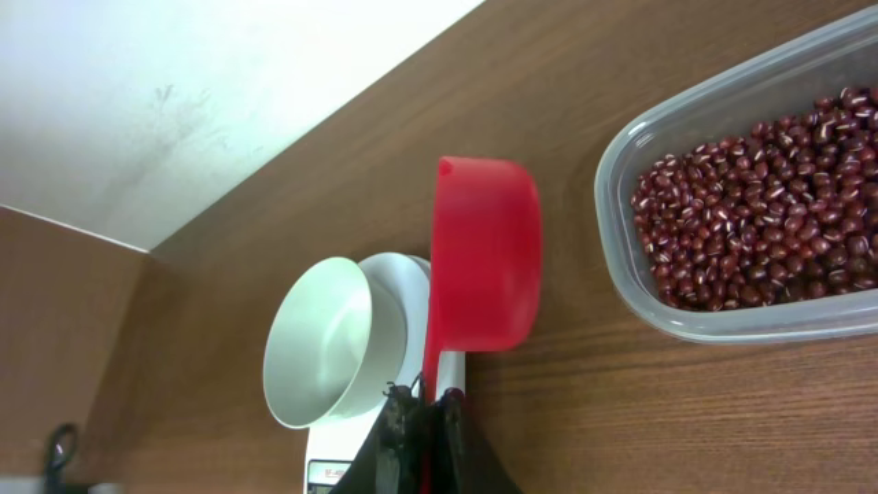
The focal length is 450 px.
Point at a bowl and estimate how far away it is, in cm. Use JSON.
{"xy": [336, 336], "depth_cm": 36.6}
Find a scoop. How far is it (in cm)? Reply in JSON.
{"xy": [486, 255], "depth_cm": 9.2}
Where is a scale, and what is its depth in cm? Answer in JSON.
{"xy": [401, 272], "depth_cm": 34.9}
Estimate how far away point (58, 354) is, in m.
0.840
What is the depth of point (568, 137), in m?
0.343
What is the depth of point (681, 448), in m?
0.221
